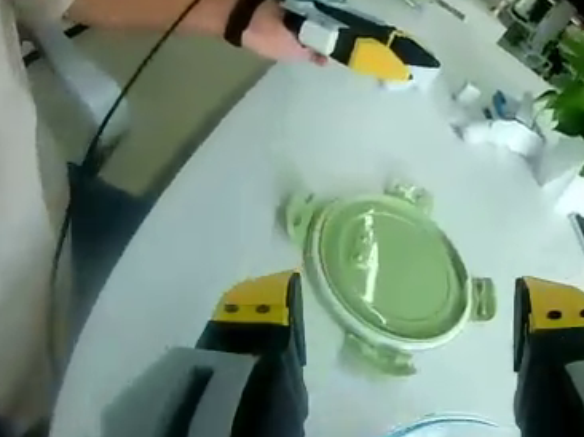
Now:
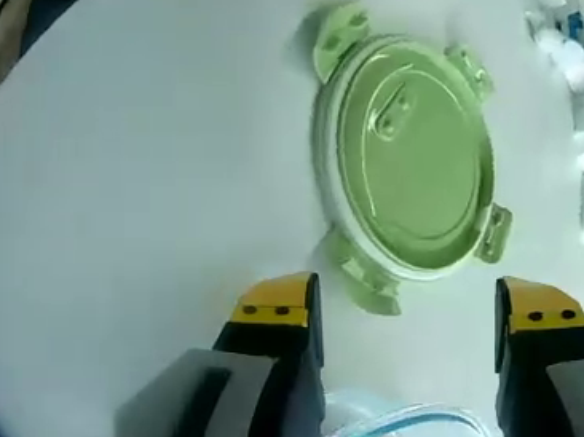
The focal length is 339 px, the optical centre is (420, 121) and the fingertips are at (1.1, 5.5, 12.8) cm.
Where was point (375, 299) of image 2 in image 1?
[393, 367]
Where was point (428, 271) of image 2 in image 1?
[432, 340]
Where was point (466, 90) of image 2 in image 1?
[410, 208]
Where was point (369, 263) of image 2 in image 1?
[379, 346]
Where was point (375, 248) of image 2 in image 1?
[381, 336]
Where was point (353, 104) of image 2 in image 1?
[328, 252]
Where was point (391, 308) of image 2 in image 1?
[408, 370]
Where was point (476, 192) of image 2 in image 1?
[452, 273]
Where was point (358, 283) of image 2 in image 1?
[375, 360]
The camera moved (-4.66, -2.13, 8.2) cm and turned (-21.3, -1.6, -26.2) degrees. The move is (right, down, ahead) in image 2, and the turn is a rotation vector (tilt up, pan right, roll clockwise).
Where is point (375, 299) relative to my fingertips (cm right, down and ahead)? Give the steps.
Match in image 1: (393, 367)
Lens distortion: too large to triangulate
Depth ≈ 15.5 cm
Right of the camera ≈ -2.3 cm
Down from the camera ≈ 9.1 cm
Offset = (right, down, depth) − fingertips = (-2.3, 9.1, 15.5) − (1.1, 5.5, 12.8) = (-3.4, 3.6, 2.7) cm
Between the fingers? no
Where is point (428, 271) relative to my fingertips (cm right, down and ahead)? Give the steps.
Match in image 1: (432, 340)
Lens distortion: too large to triangulate
Depth ≈ 19.1 cm
Right of the camera ≈ 0.5 cm
Down from the camera ≈ 9.1 cm
Offset = (right, down, depth) − fingertips = (0.5, 9.1, 19.1) − (1.1, 5.5, 12.8) = (-0.6, 3.6, 6.3) cm
Between the fingers? no
